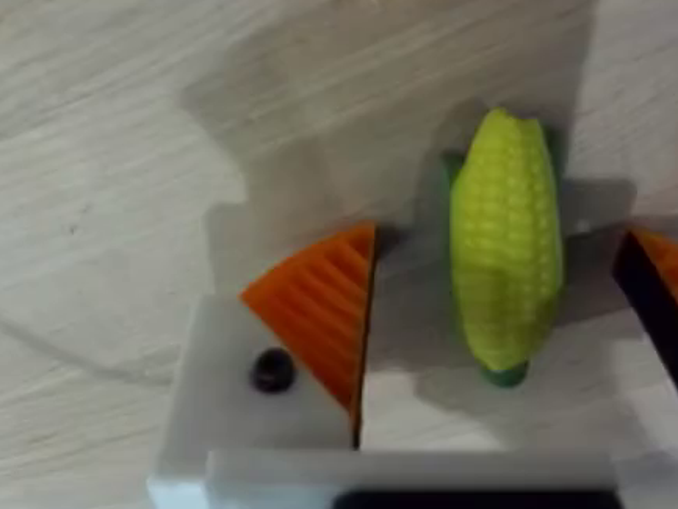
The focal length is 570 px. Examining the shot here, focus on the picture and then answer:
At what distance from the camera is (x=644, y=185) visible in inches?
7.07

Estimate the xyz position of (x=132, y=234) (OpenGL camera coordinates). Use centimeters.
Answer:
(-6.7, 0.7, -18.6)

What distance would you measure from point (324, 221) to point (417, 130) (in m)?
0.041

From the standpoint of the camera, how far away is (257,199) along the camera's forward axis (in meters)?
0.182

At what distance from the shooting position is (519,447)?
223 millimetres

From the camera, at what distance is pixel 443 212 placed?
18.0 centimetres

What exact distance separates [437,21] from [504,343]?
0.097 metres

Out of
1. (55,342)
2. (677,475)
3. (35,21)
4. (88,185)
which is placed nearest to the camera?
(35,21)

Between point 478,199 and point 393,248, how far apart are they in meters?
0.042

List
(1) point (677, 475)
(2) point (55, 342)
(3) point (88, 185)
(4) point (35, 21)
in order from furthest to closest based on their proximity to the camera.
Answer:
(1) point (677, 475) > (2) point (55, 342) > (3) point (88, 185) > (4) point (35, 21)

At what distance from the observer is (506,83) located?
16.6 cm

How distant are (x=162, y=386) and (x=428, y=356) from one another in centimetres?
9.8

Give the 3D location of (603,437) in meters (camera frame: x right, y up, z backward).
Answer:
(0.104, -0.072, -0.222)

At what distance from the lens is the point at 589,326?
20.1cm

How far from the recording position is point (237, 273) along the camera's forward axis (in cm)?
19.2

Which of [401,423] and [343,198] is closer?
[343,198]

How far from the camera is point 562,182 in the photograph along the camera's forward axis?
17.6 cm

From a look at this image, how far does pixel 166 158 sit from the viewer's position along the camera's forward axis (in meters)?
0.176

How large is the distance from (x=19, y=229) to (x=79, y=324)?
0.124ft

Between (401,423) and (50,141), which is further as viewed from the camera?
(401,423)

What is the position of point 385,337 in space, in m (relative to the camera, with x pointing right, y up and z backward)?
(0.017, -0.029, -0.201)

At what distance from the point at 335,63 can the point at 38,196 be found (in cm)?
10.2

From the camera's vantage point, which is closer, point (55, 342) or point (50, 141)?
point (50, 141)
